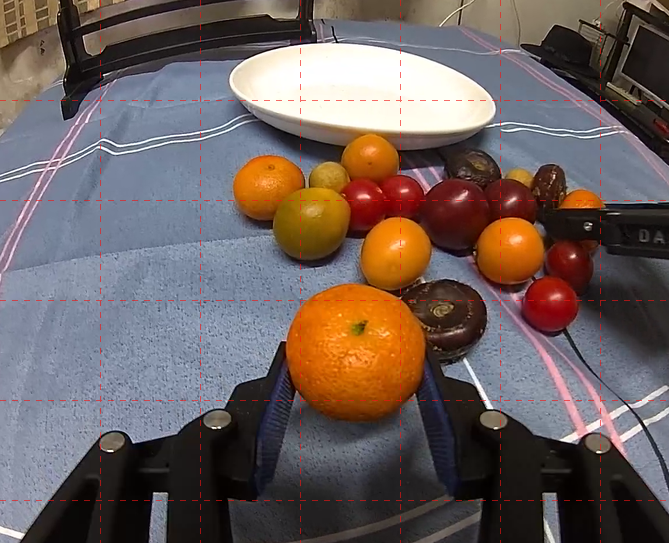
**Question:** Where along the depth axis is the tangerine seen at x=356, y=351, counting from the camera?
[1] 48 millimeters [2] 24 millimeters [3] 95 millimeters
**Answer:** [3]

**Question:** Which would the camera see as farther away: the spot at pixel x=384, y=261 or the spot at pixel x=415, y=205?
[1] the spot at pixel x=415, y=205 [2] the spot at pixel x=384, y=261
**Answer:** [1]

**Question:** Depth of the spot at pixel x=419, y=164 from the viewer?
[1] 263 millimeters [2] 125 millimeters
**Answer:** [1]

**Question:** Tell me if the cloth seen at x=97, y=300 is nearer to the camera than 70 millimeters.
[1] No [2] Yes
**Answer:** [1]

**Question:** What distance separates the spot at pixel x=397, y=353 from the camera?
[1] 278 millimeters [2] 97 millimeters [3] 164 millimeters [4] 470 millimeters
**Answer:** [2]

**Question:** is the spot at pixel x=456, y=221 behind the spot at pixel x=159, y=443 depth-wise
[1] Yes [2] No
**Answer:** [1]

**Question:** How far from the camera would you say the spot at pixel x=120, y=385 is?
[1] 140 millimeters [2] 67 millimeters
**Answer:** [1]

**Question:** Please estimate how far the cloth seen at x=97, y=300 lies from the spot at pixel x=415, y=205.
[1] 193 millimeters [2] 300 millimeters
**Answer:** [1]

